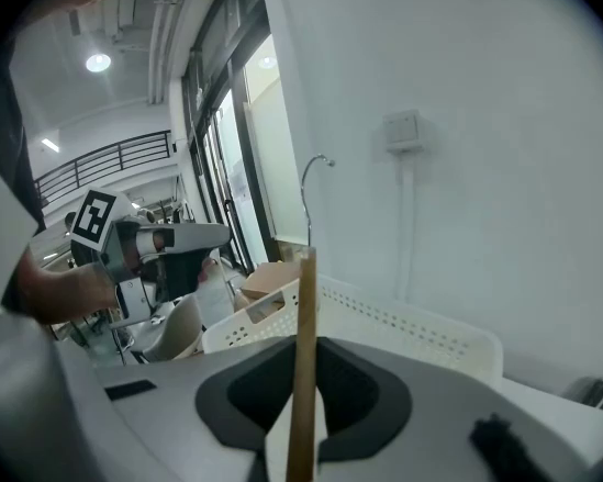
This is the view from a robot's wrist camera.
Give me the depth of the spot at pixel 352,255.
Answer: Roughly 54.5 centimetres from the viewpoint.
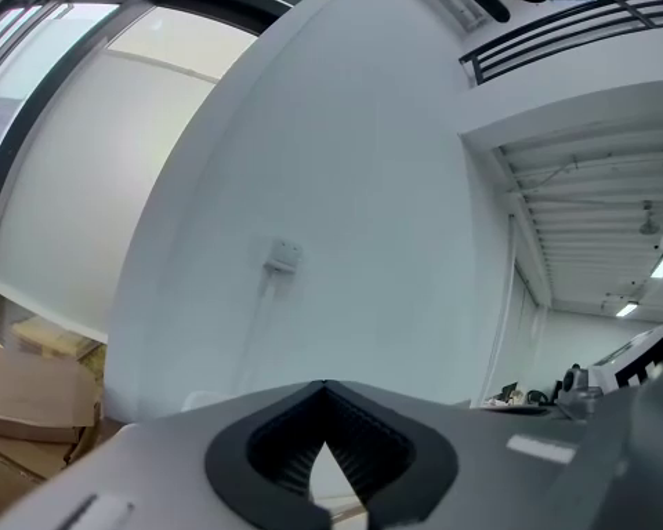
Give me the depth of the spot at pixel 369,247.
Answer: Roughly 73.0 centimetres from the viewpoint.
